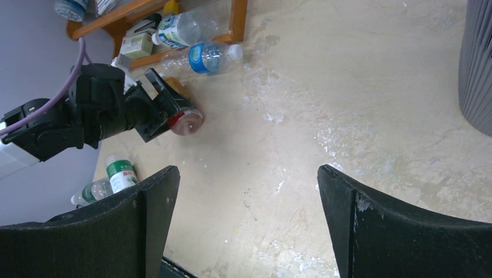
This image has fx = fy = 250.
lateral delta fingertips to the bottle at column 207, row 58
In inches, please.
Seen from the wrist camera, the bottle at column 207, row 58 is offset from the fingertips by 3.6 in left.
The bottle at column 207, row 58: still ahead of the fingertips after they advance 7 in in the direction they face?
yes
